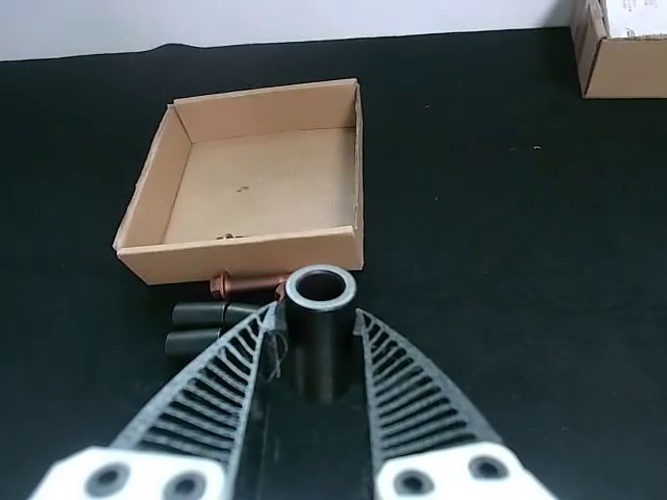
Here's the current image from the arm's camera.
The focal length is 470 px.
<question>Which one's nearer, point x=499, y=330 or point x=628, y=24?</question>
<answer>Point x=499, y=330.</answer>
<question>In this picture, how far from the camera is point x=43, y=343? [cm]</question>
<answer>31.8 cm.</answer>
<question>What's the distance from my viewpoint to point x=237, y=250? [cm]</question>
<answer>29.3 cm.</answer>
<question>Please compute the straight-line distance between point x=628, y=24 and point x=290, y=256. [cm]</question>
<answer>30.1 cm.</answer>
